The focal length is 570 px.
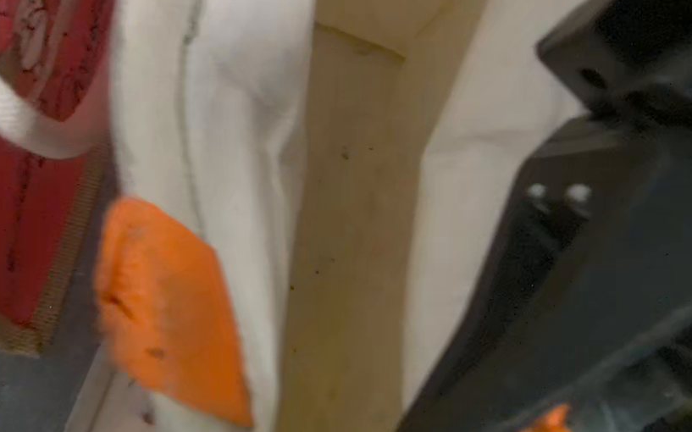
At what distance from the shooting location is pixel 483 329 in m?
0.137

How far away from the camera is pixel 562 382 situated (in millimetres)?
110

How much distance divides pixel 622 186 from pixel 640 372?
5.6 centimetres

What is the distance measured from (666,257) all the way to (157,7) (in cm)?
11.3

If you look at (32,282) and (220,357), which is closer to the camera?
(220,357)

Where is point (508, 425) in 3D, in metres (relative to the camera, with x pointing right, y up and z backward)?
(0.027, -0.035, -0.115)

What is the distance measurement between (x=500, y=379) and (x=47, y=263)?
261 mm

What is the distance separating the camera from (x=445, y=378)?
0.131 metres

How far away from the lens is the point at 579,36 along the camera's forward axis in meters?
0.130

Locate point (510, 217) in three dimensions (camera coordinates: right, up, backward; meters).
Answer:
(0.037, 0.001, -0.148)

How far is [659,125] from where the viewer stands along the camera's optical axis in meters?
0.110

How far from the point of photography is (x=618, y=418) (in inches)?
5.65

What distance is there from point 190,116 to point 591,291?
0.296ft

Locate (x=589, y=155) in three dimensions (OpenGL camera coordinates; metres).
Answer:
(0.047, 0.012, -0.126)

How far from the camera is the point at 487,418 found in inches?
4.51

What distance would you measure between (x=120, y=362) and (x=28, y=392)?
236 millimetres

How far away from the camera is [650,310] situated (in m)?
0.105

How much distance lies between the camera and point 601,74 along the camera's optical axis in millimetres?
136
